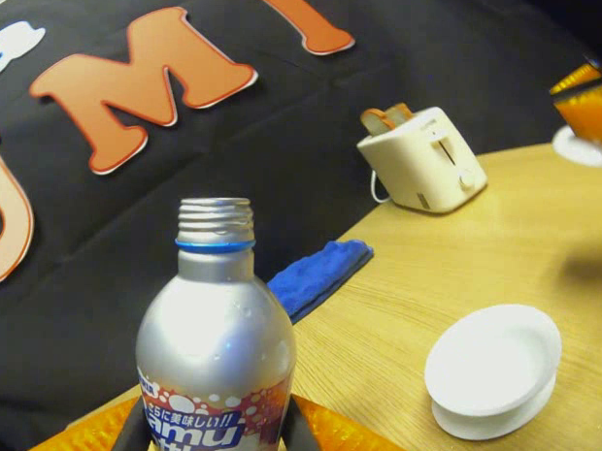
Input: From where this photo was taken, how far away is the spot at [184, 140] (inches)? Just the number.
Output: 20.1
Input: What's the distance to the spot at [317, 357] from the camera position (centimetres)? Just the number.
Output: 29.6
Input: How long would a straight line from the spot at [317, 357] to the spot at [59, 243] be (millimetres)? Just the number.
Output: 486
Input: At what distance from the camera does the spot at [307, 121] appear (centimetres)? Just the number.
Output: 60.5
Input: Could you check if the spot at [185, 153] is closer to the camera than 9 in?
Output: no
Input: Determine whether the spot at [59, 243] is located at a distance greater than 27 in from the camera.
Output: no
